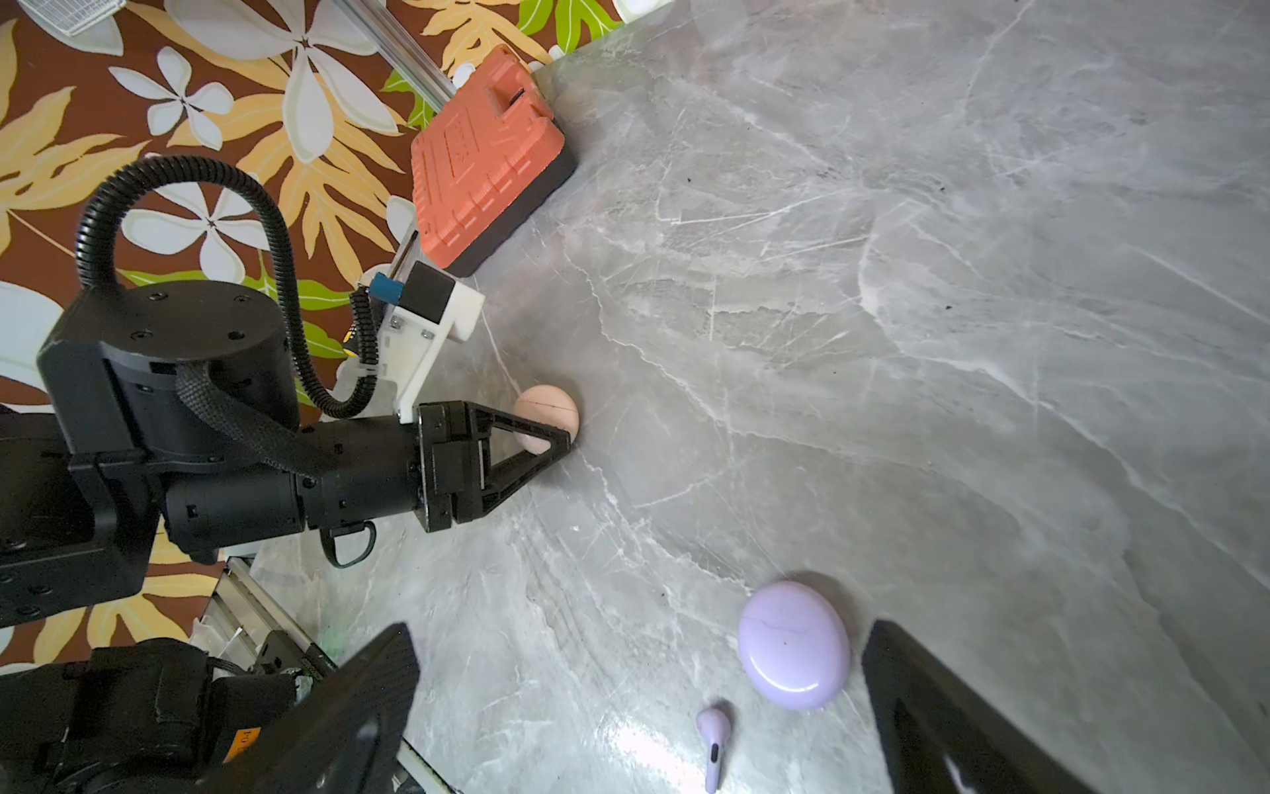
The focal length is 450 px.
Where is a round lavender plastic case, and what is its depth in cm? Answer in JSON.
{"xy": [794, 645], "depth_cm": 19.8}
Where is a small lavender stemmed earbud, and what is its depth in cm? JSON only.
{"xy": [714, 744], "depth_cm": 20.9}
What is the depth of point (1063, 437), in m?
0.192
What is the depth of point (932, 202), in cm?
25.9
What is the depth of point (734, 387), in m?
0.285
